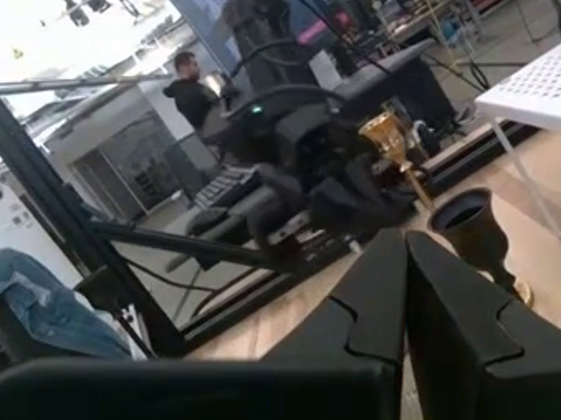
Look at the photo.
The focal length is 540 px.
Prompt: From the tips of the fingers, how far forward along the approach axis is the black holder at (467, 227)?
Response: 117 millimetres

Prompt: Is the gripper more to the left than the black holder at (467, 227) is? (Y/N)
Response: Y

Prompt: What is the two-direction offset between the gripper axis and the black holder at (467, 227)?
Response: right 39 millimetres; down 55 millimetres

